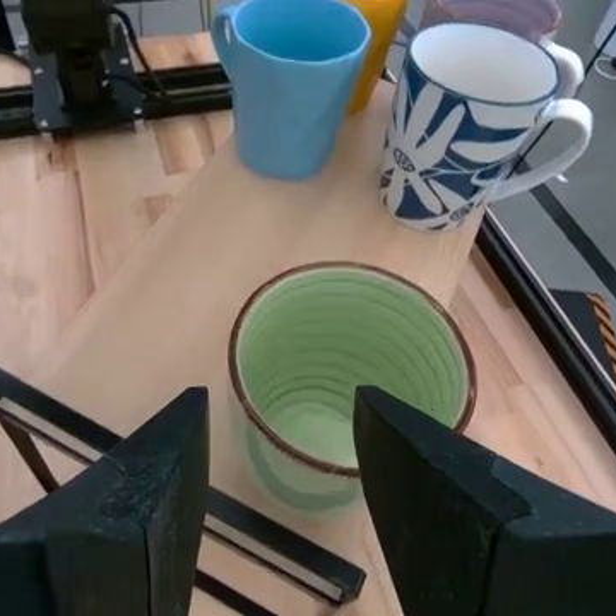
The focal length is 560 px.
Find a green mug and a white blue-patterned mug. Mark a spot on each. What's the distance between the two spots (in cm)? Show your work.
Green mug: at (339, 327), depth ≈ 24.0 cm
White blue-patterned mug: at (485, 82), depth ≈ 30.4 cm
Difference in the image plane ≈ 16.2 cm
Depth difference = 30.4 − 24.0 = 6.4 cm
Straight-line distance = √(difference in the image plane² + depth difference²) = √(16.2² + 6.4²) = 17.4 cm
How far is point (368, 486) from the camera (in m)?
0.097
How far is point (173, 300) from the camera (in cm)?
34.0
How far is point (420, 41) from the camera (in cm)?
32.3
